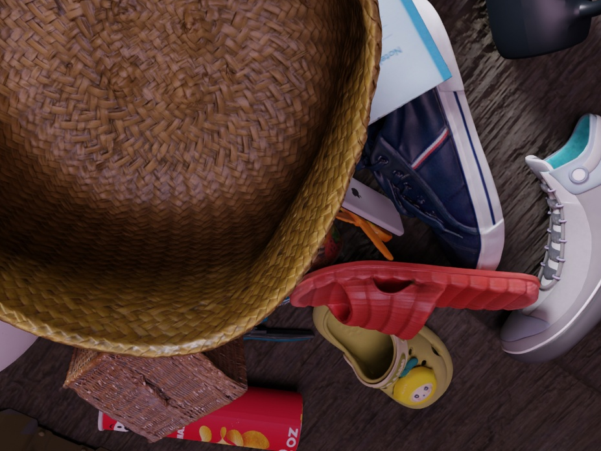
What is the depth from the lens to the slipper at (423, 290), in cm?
58.5
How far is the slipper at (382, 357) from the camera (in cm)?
65.7
